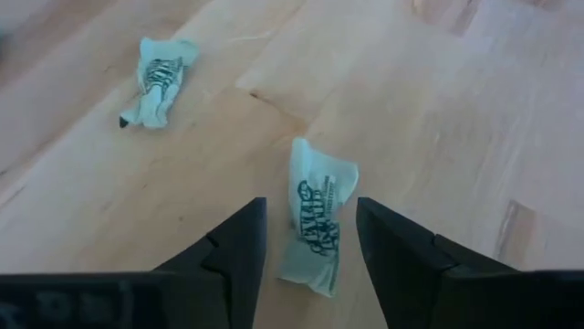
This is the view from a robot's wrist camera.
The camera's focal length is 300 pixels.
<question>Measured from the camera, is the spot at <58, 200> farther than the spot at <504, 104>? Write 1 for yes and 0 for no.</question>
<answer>0</answer>
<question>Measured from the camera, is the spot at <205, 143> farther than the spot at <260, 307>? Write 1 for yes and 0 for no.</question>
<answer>1</answer>
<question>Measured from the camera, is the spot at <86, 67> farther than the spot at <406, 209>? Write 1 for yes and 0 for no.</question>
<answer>1</answer>
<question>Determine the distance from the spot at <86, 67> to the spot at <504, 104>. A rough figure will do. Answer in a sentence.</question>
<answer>The distance of the spot at <86, 67> from the spot at <504, 104> is about 205 mm.</answer>
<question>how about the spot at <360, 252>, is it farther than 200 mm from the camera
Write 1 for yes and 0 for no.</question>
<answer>0</answer>
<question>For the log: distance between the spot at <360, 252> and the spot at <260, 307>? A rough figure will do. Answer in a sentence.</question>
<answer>The spot at <260, 307> lies at a distance from the spot at <360, 252> of about 41 mm.</answer>
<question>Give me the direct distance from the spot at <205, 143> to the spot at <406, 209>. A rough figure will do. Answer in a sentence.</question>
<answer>The segment joining the spot at <205, 143> and the spot at <406, 209> has a length of 88 mm.</answer>
